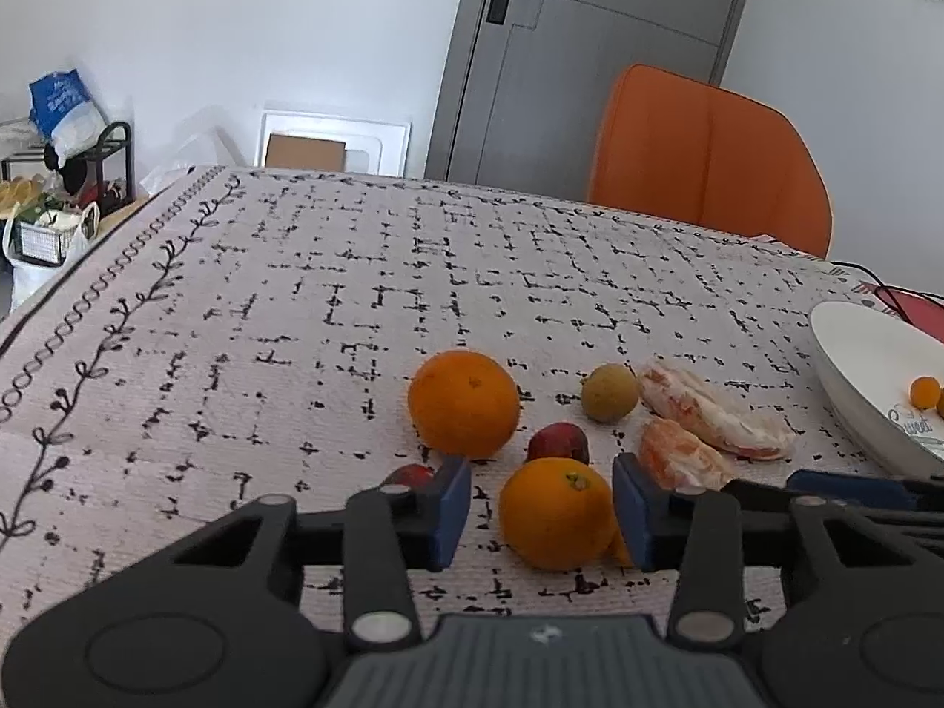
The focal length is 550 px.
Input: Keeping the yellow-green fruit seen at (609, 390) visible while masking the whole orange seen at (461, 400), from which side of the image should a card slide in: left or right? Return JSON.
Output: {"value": "left"}
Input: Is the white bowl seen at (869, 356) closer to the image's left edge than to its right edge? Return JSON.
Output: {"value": "no"}
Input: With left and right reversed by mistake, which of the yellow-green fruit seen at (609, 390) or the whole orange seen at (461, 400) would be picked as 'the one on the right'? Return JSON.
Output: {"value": "the whole orange"}
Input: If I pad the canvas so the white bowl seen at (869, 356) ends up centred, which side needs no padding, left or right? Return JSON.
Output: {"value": "left"}
